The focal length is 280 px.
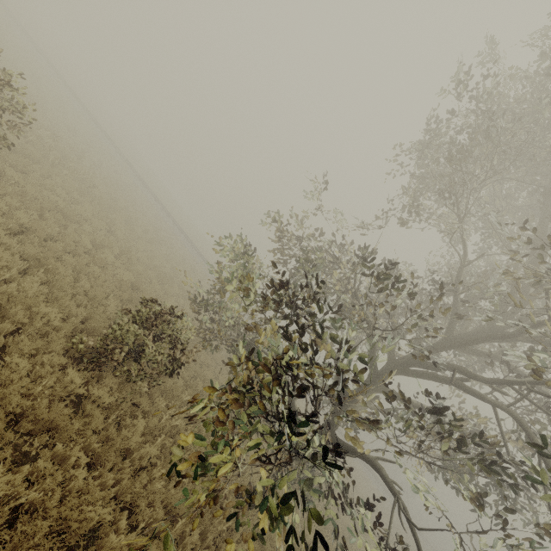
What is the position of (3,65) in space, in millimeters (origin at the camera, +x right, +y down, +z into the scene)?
(-16536, -12722, 16719)

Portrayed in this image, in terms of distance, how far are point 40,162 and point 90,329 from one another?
991cm

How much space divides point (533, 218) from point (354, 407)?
346 inches

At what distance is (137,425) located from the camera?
6.90 m

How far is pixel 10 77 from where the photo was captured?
767 centimetres

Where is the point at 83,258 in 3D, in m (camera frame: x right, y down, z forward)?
(-6.69, -0.58, 9.58)

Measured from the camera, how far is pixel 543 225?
8.98 metres

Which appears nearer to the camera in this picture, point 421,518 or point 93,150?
point 93,150

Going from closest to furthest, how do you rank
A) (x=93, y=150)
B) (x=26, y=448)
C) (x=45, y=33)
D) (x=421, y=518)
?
(x=26, y=448) → (x=93, y=150) → (x=45, y=33) → (x=421, y=518)

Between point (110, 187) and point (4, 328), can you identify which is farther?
point (110, 187)

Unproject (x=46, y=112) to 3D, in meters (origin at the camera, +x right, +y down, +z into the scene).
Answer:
(-15.52, -11.08, 18.70)

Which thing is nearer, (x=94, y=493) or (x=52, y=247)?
(x=94, y=493)

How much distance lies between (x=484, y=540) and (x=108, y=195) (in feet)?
70.4

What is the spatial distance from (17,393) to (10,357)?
4.08ft

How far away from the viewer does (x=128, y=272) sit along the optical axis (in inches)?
495

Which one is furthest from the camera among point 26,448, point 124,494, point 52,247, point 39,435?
point 52,247

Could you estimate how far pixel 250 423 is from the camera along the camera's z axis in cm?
403

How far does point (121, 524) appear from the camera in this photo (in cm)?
523

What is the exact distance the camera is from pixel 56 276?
25.6 ft

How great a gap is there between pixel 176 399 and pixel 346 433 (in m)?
7.01

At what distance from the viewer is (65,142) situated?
1761 cm
